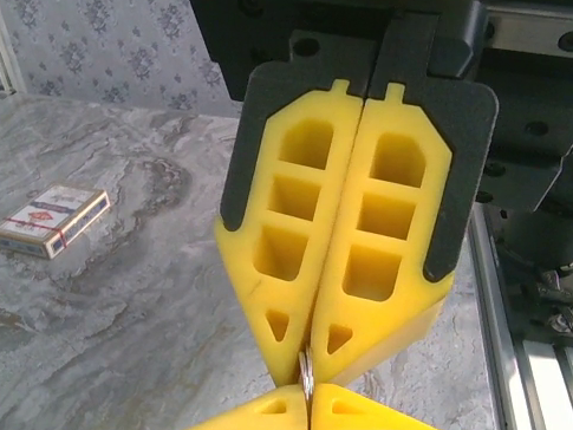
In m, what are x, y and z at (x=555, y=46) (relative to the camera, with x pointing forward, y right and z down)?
(0.107, 0.062, -0.039)

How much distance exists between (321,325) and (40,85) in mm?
852

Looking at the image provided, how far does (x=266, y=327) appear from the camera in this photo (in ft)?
0.31

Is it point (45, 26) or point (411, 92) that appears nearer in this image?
point (411, 92)

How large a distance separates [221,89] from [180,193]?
29.7 centimetres

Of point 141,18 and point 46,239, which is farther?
point 141,18

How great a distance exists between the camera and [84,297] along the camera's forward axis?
36.3cm

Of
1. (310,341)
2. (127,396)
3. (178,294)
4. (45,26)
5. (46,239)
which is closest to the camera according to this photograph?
(310,341)

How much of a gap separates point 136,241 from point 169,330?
0.11 meters

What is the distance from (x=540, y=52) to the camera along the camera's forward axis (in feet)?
0.36

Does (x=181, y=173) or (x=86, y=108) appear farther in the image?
(x=86, y=108)

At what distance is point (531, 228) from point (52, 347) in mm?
374

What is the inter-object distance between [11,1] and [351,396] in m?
0.85

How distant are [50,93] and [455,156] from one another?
852 mm

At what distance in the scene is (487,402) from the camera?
0.29 m

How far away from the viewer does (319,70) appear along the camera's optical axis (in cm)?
10.3

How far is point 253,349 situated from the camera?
324 millimetres

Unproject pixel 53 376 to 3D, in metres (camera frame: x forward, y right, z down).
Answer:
(0.303, -0.153, 0.106)

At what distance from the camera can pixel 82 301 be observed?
1.174ft

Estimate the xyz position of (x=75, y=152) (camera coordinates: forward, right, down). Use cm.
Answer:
(55.2, -24.8, -7.2)

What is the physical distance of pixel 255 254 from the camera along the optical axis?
9.9 centimetres

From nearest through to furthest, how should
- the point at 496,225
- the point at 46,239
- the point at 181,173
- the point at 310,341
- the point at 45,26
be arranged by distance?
the point at 310,341, the point at 46,239, the point at 496,225, the point at 181,173, the point at 45,26

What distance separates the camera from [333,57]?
0.344 feet
